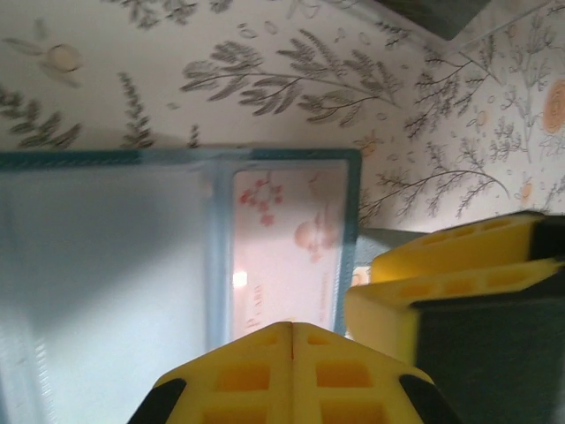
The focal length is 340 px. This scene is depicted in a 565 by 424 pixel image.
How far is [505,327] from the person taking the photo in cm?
7.7

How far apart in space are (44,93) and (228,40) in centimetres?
6.2

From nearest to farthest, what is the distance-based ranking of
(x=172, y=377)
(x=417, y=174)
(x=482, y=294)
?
(x=172, y=377) < (x=482, y=294) < (x=417, y=174)

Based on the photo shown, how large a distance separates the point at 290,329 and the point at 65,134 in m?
0.091

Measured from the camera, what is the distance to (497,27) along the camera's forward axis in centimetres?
20.1

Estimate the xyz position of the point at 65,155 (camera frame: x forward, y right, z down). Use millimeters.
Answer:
(108, -70, -18)

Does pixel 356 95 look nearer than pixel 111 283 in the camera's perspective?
No

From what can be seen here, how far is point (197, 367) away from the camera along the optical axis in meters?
0.067

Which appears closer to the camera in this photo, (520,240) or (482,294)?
(482,294)

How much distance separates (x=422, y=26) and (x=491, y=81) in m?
0.082

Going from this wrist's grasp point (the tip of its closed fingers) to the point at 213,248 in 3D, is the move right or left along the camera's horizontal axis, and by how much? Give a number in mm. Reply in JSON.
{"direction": "left", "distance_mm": 32}

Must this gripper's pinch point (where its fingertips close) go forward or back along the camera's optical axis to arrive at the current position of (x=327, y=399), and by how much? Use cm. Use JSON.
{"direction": "back", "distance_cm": 3.7}

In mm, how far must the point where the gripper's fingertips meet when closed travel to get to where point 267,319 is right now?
74

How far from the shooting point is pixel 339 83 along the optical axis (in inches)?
6.06

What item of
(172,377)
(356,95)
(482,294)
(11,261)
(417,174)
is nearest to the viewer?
(172,377)

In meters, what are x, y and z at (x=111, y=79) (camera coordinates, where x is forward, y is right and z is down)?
(0.109, -0.056, -0.043)

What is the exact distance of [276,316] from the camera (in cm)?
16.8

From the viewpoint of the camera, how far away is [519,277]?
87mm

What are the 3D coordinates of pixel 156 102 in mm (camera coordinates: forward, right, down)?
(118, -44, -38)

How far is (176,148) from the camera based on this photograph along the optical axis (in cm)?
12.5

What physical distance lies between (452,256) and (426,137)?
85 mm

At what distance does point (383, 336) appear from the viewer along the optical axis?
0.320 feet

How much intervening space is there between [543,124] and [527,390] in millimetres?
250

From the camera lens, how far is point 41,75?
0.100 metres

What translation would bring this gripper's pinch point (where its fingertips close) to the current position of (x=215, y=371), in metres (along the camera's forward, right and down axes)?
(-0.027, -0.015, -0.003)

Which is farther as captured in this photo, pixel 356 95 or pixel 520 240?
pixel 356 95

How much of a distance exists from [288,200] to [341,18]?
0.081m
